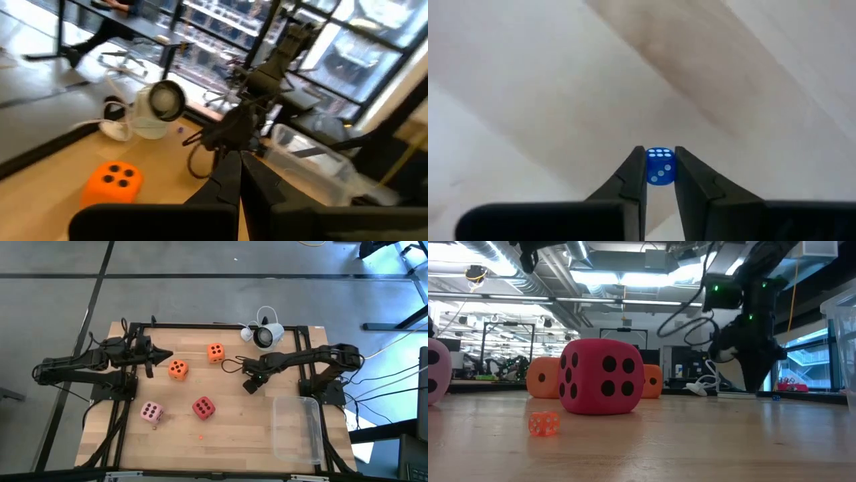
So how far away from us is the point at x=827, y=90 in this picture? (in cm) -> 11.9
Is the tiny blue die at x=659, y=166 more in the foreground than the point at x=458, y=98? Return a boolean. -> True
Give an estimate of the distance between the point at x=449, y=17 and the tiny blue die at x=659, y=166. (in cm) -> 13.7
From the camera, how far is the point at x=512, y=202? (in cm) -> 14.9
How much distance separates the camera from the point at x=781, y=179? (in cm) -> 13.5
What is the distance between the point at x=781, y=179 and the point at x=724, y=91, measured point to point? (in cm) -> 6.9
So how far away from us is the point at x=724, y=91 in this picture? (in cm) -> 12.2
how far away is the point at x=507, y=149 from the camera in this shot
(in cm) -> 13.7
